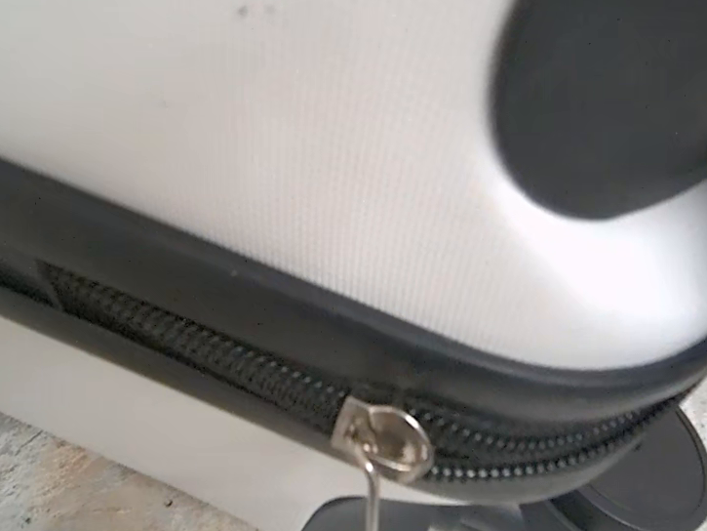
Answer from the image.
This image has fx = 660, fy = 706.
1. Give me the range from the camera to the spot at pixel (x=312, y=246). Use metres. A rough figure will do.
0.08 m.
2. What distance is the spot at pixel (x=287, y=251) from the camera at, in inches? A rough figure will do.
3 in.
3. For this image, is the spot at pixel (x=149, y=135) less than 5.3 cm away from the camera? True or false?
False.
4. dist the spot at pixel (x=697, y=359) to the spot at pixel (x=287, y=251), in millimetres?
58 mm.
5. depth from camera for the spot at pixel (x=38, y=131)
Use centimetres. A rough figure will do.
8 cm.
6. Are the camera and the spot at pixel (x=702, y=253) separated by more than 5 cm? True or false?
True.
